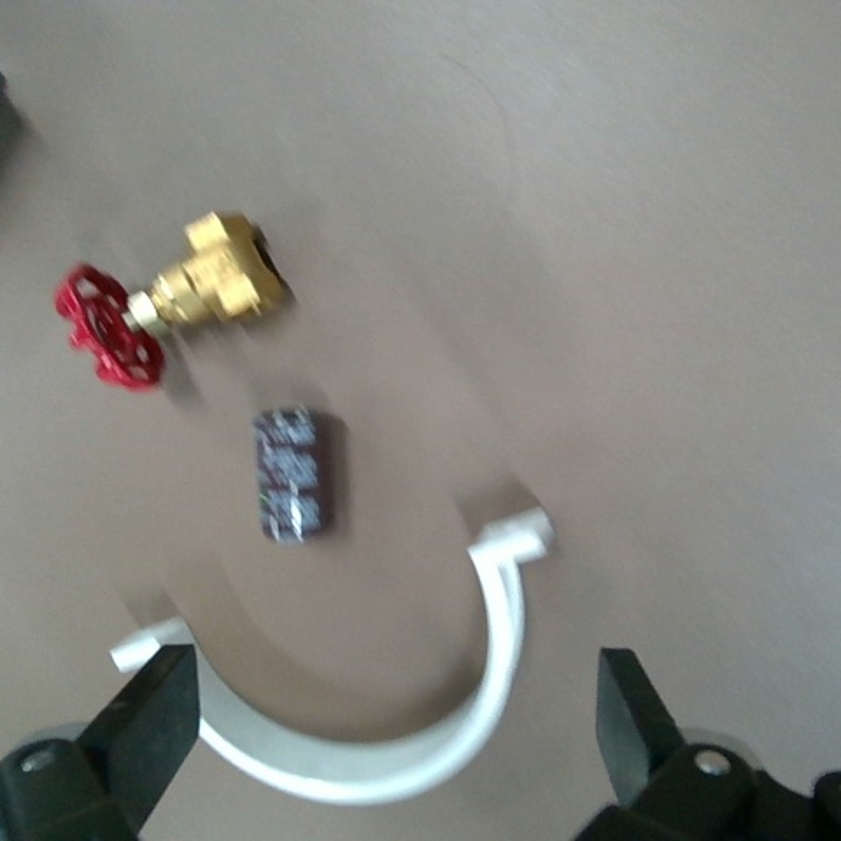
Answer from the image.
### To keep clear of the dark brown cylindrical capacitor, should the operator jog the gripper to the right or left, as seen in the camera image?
right

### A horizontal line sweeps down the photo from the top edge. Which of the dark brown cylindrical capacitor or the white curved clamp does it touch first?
the dark brown cylindrical capacitor

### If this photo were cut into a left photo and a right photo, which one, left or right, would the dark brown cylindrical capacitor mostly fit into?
left

